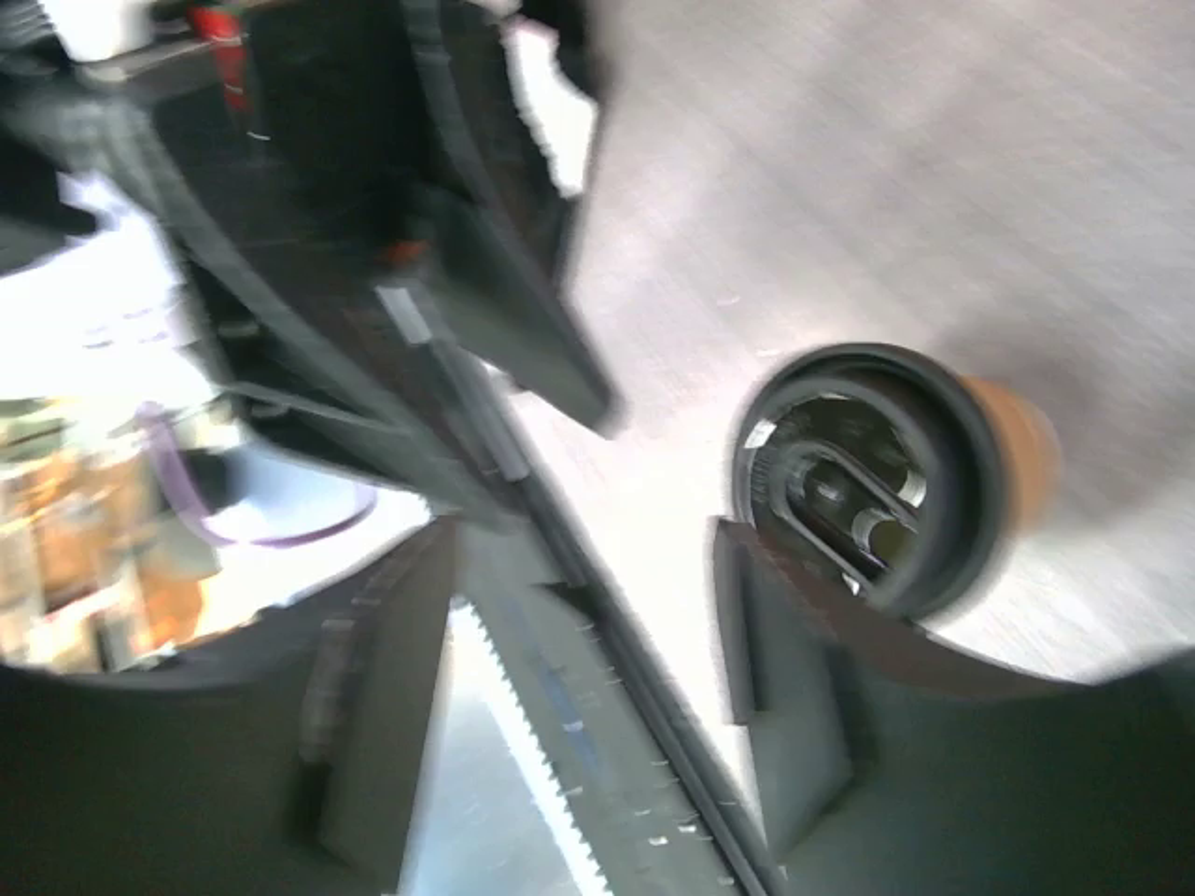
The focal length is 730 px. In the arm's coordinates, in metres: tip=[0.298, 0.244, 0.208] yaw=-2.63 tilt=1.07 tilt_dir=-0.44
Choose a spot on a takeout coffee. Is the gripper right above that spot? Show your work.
Takeout coffee: pixel (878, 478)
Going straight down, the gripper lands at: (824, 492)
Offset right in the picture ≈ 0.017 m
Offset up in the picture ≈ 0.006 m
Picture right, in the arm's axes = (cos(yaw), sin(yaw)) = (cos(-2.63), sin(-2.63)) = (-0.872, -0.490)
Picture up, in the arm's axes = (-sin(yaw), cos(yaw)) = (0.490, -0.872)
Move = offset right · picture right + offset up · picture up = 0.017 · (-0.872, -0.490) + 0.006 · (0.490, -0.872) = (-0.012, -0.014) m
Goal = tip + move = (0.298, 0.244) + (-0.012, -0.014) = (0.286, 0.230) m
Length of the move = √((-0.012)² + (-0.014)²) = 0.018 m
Lined up (within 0.02 m)? 0.018 < 0.02, so yes
